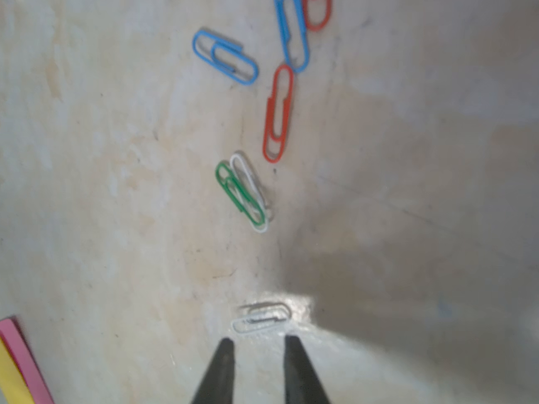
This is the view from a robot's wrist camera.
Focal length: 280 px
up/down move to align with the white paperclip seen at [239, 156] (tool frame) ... up: 51 millimetres
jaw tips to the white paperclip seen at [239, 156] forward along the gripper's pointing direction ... 30 millimetres
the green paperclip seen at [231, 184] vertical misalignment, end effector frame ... up: 41 millimetres
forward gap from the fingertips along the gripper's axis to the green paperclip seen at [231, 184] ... 31 millimetres
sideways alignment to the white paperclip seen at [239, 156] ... left: 8 millimetres
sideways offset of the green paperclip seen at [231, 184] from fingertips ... left: 12 millimetres
